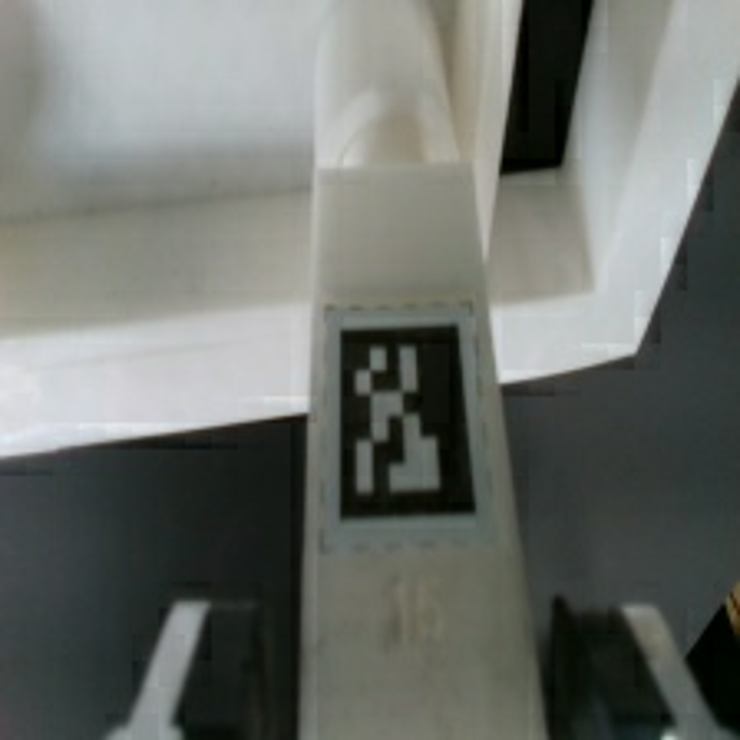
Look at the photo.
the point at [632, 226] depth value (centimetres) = 13.3
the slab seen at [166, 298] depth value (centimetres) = 13.7
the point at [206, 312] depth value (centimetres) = 13.6
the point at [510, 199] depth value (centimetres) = 15.6
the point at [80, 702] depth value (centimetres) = 30.8
